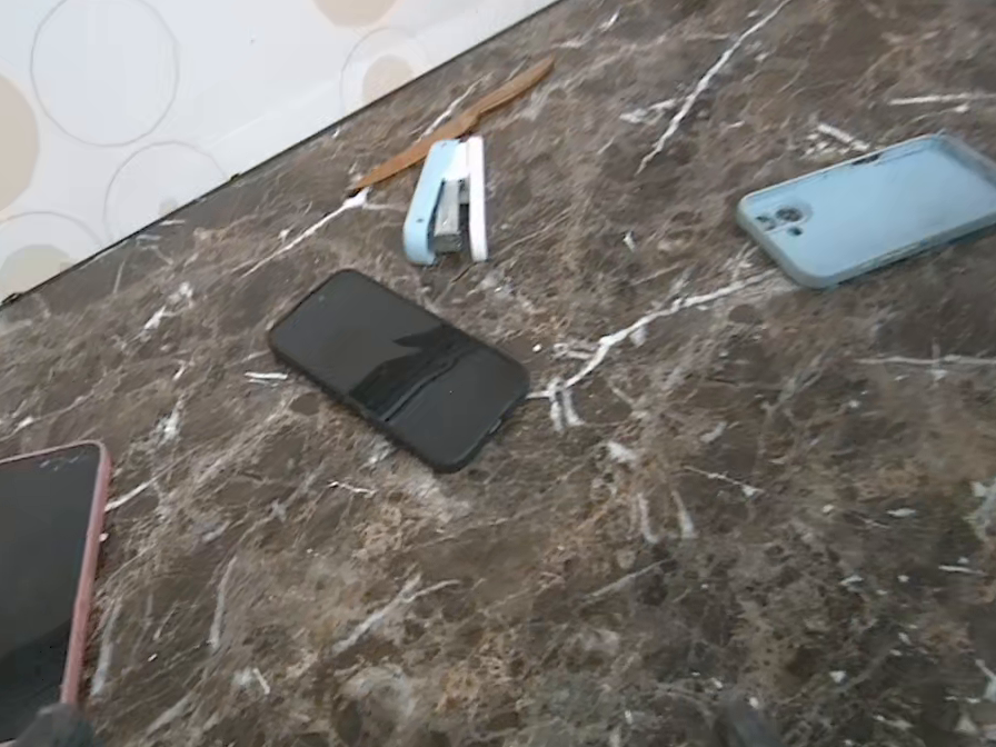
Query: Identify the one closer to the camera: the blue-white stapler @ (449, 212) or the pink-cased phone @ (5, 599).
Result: the pink-cased phone
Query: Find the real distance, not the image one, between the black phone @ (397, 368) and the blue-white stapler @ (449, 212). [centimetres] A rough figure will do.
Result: 11 centimetres
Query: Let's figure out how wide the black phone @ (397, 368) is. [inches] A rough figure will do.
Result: 3 inches
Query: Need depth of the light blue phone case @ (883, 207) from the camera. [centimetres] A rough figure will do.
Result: 45 centimetres
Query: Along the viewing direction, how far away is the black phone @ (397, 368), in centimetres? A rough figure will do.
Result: 42 centimetres
